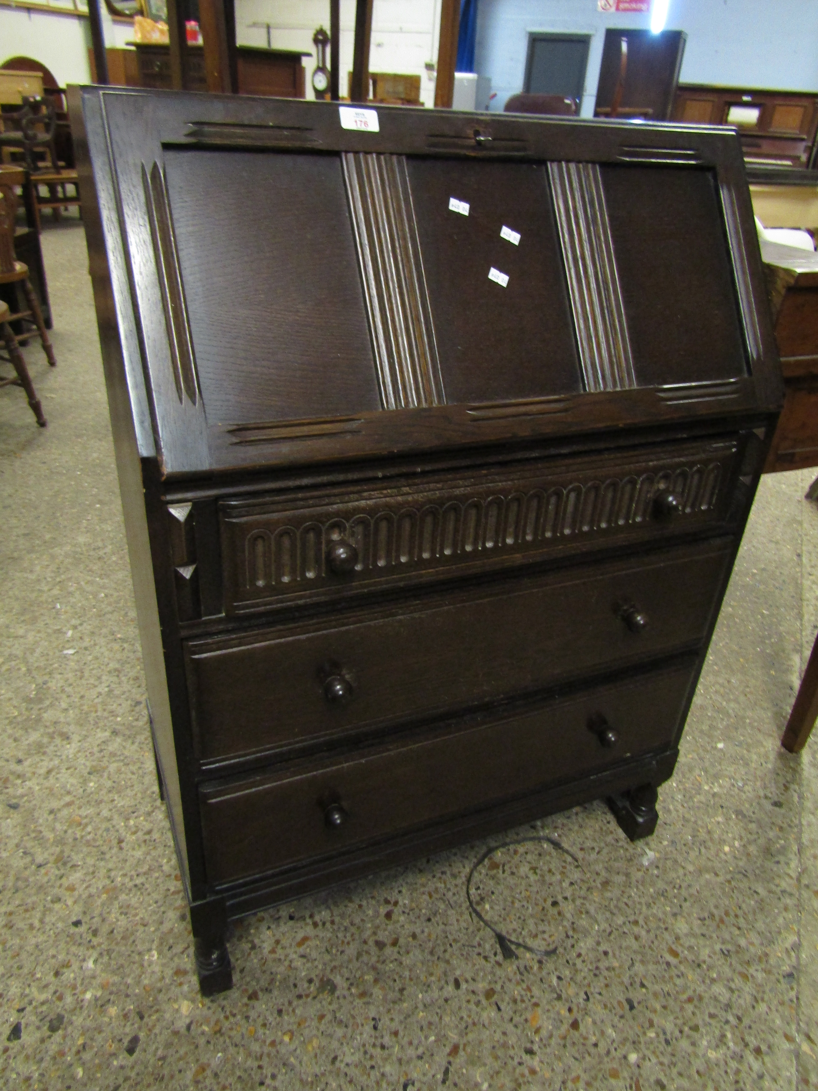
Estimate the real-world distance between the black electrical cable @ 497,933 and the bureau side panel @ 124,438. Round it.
85 centimetres
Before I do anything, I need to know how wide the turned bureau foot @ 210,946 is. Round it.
4 centimetres
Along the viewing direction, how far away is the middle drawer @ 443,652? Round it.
118 centimetres
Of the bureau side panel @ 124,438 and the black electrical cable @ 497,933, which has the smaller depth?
the bureau side panel
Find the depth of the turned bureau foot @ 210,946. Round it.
125 centimetres
